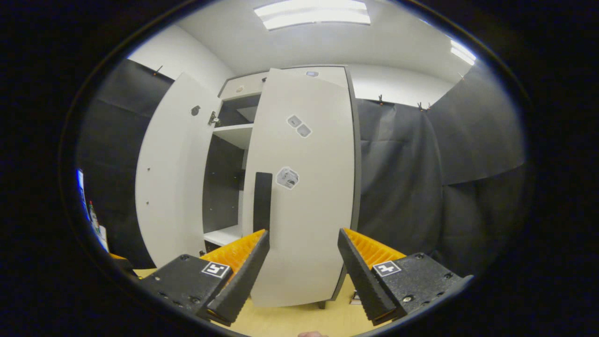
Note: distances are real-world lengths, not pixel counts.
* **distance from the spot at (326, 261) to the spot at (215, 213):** 456 mm
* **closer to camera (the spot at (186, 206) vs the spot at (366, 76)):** the spot at (186, 206)
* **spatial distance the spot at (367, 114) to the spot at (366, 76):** 583 mm
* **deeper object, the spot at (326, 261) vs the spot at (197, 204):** the spot at (197, 204)
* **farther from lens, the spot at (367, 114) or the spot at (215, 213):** the spot at (367, 114)
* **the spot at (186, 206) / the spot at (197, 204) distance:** 54 mm
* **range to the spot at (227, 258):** 84 mm
